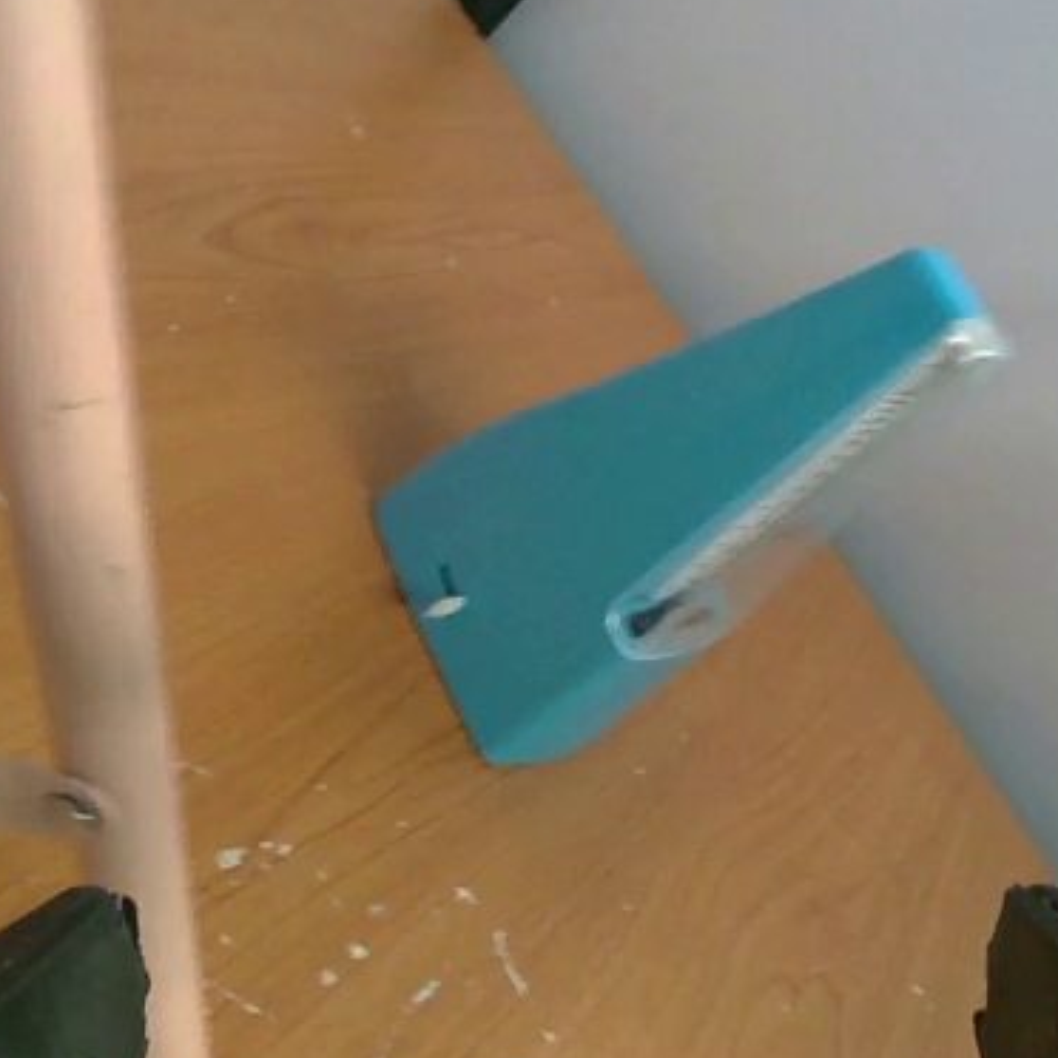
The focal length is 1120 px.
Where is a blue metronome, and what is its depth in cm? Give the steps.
Location: (575, 547)
Opposite edges: (428, 644), (999, 336)
Size in pixels = √((999 − 428)² + (644 − 336)²) = 649 px
Physical size ≈ 20.1 cm
Distance = focal length × physical size / size in pixels = 1120 × 20.1 / 649 = 34.7 cm
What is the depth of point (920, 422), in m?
0.321
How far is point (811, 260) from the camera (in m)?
0.705
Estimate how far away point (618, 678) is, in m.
0.356
